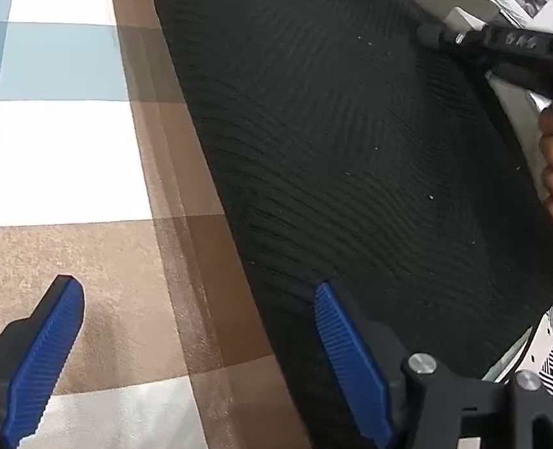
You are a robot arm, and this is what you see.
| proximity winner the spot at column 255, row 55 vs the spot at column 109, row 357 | The spot at column 109, row 357. |
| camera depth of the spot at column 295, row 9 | 249 millimetres. |
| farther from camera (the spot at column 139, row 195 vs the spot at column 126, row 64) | The spot at column 126, row 64. |
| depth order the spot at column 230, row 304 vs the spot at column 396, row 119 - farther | The spot at column 396, row 119. |
